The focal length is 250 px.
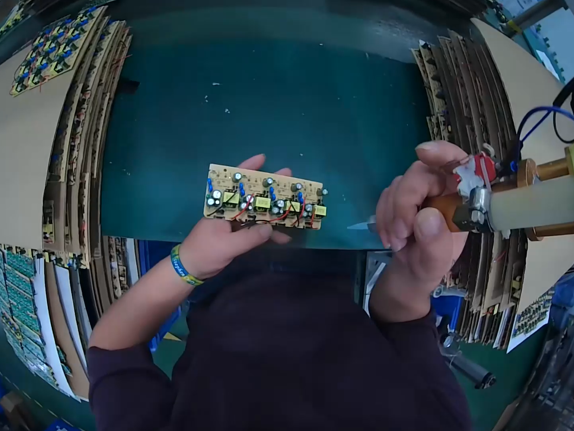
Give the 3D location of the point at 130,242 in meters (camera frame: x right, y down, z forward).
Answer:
(-0.526, 0.092, 0.701)

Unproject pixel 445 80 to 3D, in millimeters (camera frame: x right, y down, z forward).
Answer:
(257, -214, 286)

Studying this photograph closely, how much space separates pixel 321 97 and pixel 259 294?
0.322 meters

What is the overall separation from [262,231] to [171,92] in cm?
26.4

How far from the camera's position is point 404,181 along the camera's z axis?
15.2 centimetres

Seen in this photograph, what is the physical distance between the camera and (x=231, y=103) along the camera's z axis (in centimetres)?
33.2

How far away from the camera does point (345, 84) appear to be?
1.139 feet

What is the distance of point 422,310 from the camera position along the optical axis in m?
0.289

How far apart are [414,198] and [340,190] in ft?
0.677

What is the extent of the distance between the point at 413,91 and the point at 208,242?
0.415m

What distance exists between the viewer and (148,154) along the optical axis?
1.041 ft

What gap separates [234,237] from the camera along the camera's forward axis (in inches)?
10.01

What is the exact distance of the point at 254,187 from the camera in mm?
272

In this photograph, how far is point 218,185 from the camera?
25.9cm

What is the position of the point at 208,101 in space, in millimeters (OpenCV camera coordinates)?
(-116, -173, 327)

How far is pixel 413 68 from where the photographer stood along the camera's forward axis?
36.2 cm
